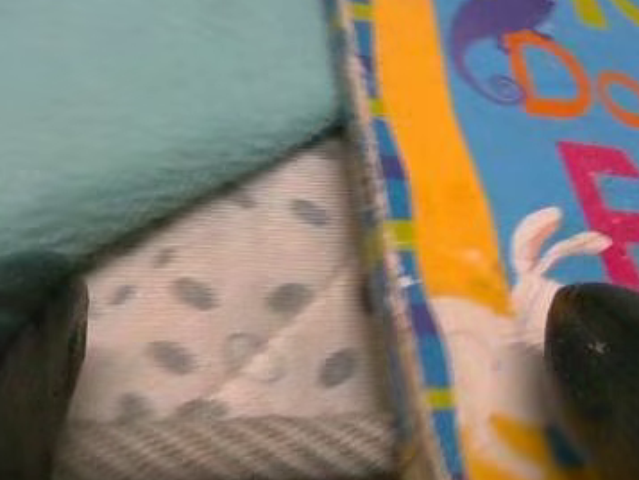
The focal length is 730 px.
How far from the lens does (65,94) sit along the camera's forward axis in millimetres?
113

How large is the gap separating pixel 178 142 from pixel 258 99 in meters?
0.02

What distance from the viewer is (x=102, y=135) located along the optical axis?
111 millimetres

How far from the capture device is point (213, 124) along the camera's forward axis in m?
0.12

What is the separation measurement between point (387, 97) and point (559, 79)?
0.04 metres

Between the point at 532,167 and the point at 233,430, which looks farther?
the point at 532,167

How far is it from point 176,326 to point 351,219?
1.36 inches

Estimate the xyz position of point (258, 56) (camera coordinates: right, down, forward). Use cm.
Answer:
(-1.1, -3.2, 12.7)

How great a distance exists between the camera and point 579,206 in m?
0.12

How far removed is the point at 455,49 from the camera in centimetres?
13.5

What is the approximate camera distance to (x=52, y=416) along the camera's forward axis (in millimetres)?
87

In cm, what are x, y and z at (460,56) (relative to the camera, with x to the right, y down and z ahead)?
(2.6, -3.3, 13.5)

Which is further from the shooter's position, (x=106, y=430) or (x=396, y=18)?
(x=396, y=18)

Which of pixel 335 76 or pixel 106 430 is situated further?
pixel 335 76

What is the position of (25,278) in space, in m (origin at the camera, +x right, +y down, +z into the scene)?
(-0.037, 0.005, 0.089)

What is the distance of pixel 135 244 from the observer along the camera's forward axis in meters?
0.11

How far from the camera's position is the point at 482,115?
0.419ft

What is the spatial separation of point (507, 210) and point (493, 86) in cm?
2.7

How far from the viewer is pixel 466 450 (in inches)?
3.70

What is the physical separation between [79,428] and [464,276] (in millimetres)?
59
